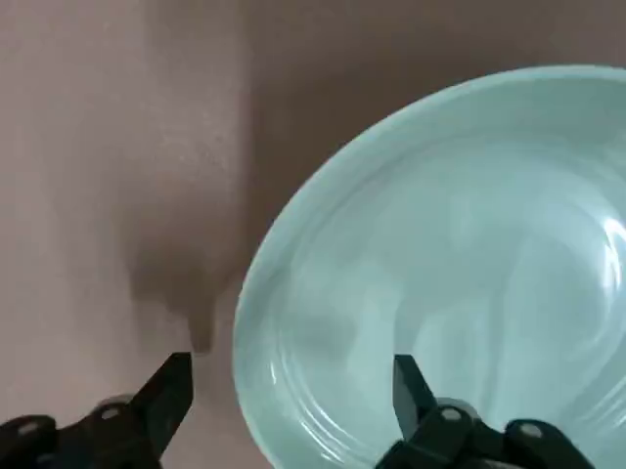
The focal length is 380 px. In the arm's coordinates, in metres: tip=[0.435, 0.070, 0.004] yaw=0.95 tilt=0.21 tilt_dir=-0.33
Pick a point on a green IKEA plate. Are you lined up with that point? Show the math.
Green IKEA plate: at (457, 239)
Where the gripper would land: (294, 362)
Error right in the picture: about 0.064 m
Error up in the picture: about 0.052 m
Picture right, in the arm's axes = (cos(yaw), sin(yaw)) = (cos(0.95), sin(0.95)) = (0.582, 0.813)
Picture up, in the arm's axes = (-sin(yaw), cos(yaw)) = (-0.813, 0.582)
Move = error right * picture right + error up * picture up = 0.064 * (0.582, 0.813) + 0.052 * (-0.813, 0.582) = (-0.005, 0.082) m
Target = tip + move = (0.435, 0.070) + (-0.005, 0.082) = (0.430, 0.152) m
Length of the move = sqrt((-0.005)^2 + 0.082^2) = 0.082 m
Lined up (within 0.02 m)? 0.082 >= 0.02, so no
